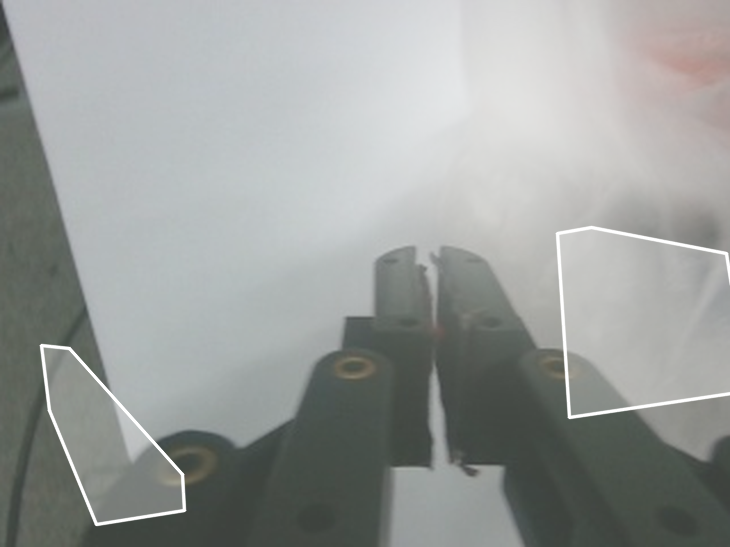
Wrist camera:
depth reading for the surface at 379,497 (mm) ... 52
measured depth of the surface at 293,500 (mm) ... 52
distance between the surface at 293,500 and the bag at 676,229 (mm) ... 216
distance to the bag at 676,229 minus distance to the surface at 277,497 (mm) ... 157
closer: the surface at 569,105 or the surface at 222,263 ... surface at 222,263
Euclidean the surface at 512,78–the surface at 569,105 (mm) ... 34
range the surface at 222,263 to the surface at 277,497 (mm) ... 167
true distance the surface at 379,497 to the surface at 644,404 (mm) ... 162
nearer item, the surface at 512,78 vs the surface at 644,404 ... surface at 644,404
